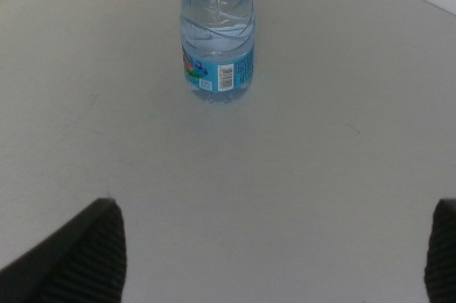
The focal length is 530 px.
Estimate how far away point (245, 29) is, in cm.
43.0
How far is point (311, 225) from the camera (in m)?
0.430
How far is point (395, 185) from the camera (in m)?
0.457
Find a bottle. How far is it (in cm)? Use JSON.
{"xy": [217, 19], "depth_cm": 40.8}
